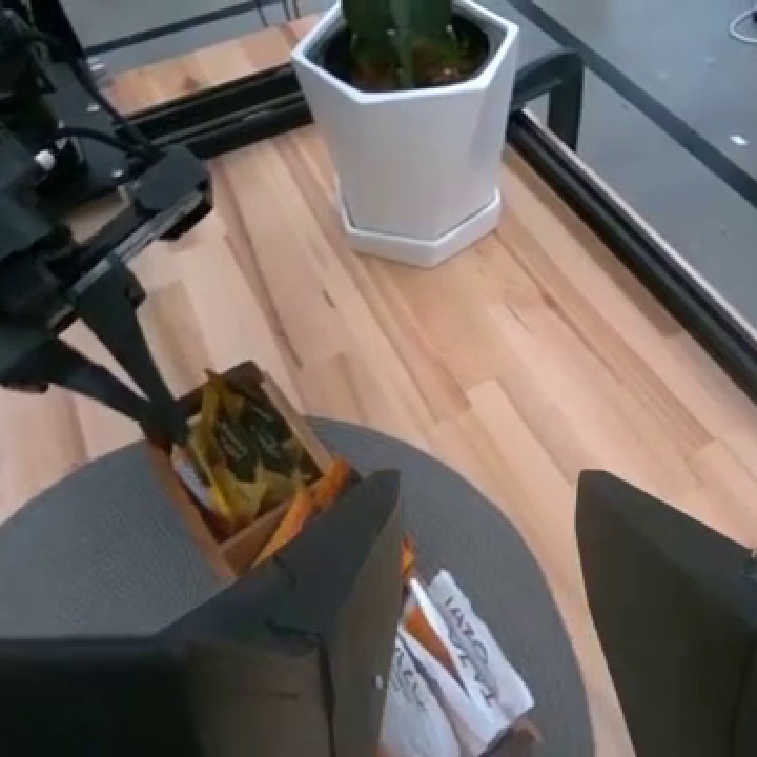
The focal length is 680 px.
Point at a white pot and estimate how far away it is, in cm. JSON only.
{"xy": [417, 137], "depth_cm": 41.6}
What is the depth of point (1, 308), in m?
0.278
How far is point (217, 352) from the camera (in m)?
0.471
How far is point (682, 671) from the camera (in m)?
0.073
